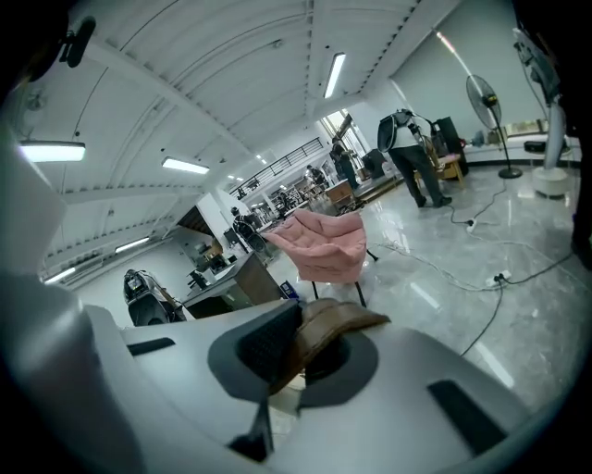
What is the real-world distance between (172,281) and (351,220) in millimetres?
6089

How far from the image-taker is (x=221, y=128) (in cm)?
192.6

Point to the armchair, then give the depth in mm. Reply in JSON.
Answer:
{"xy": [327, 244], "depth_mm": 883}

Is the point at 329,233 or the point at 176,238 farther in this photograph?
the point at 176,238

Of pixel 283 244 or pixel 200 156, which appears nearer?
pixel 283 244

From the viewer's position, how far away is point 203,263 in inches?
163.83

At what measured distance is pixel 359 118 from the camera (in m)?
3.592

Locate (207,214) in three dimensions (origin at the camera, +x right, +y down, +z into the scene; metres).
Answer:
(-2.870, -0.650, 4.011)

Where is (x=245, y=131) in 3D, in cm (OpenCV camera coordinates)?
(-113.6, -225.9, 256.7)

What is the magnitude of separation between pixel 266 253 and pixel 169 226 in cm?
368.0

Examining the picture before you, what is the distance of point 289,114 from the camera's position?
8.976 feet

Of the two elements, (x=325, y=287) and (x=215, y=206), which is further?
(x=215, y=206)

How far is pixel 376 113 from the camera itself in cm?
290.2

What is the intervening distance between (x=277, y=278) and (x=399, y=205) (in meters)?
2.517

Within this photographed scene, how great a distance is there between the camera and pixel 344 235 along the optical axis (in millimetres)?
1262

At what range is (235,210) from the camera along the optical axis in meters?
3.770

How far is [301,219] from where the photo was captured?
4.915ft

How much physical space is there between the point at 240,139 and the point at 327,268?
334.4 centimetres
